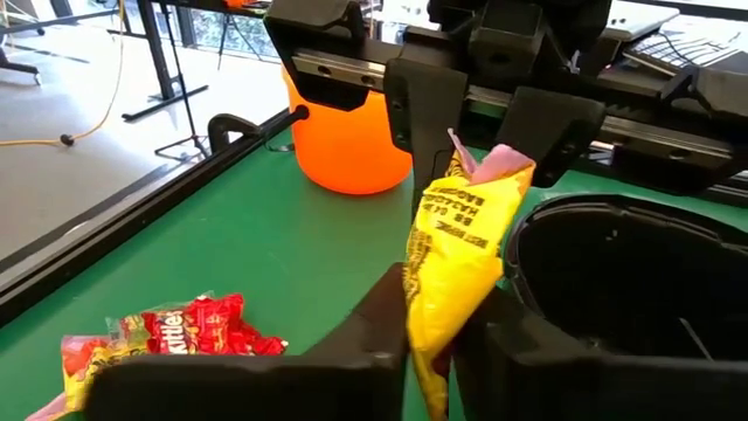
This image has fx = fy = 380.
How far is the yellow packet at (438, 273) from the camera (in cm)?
7.8
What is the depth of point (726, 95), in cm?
10.8
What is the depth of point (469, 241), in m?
0.074
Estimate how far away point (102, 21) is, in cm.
352.4
